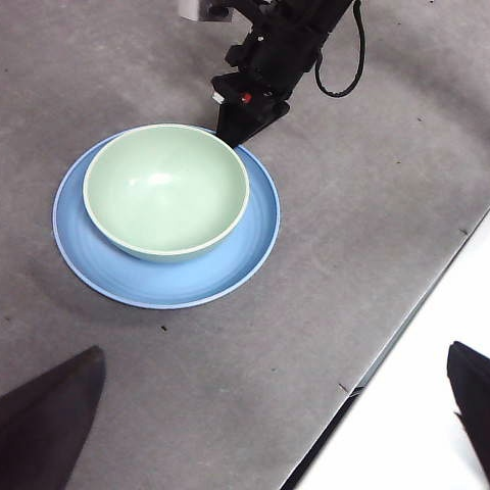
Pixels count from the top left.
[request] How far does the arm still need to advance before the fingertips are even with the blue plate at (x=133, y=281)? [inches] Just the number.
[reply] 10.2
[request] Compute the distance from the fingertips to the green bowl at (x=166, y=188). [inches] Just the number.
[reply] 14.4
[request] Sideways distance, fingertips to the blue plate? [inches]
[reply] 5.0 to the left
